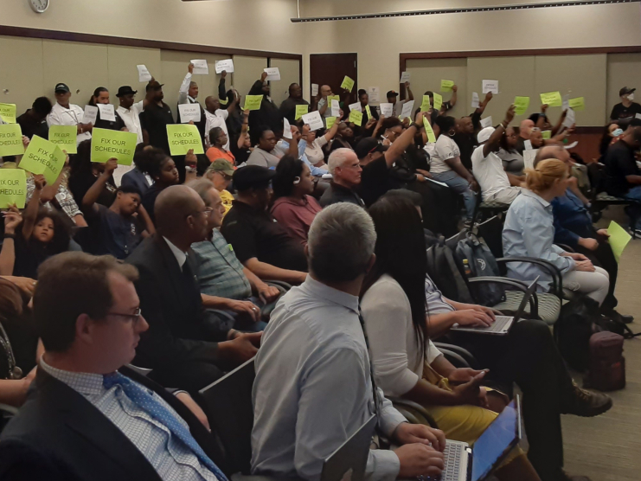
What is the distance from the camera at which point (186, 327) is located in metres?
2.99

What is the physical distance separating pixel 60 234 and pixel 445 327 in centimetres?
190

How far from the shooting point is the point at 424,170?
28.1 ft

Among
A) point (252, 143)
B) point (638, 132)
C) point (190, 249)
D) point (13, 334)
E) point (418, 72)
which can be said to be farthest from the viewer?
point (418, 72)

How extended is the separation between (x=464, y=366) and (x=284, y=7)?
1241 centimetres

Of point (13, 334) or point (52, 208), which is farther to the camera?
point (52, 208)

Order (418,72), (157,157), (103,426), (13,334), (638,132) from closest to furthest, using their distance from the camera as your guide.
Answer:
(103,426)
(13,334)
(157,157)
(638,132)
(418,72)

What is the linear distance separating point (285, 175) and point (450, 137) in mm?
5113

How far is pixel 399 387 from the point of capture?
2537 mm

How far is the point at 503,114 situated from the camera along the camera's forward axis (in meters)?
15.0

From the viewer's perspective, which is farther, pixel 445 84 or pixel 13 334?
pixel 445 84

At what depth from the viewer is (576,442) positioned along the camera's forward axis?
368 cm

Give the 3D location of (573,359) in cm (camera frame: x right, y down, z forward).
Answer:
(138, 65, 456)

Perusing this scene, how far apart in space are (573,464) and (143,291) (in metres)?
1.92

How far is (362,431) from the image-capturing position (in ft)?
5.80

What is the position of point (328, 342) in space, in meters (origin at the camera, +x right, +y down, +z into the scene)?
(0.02, 0.24, 1.96)

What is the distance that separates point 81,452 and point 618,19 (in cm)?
1426

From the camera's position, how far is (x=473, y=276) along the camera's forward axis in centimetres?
420

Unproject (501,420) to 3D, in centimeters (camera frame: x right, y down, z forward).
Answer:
(49, 48, 224)

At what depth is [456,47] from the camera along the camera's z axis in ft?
49.2

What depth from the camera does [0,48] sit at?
835 cm

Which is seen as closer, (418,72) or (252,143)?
(252,143)

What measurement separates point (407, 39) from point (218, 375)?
13219 millimetres
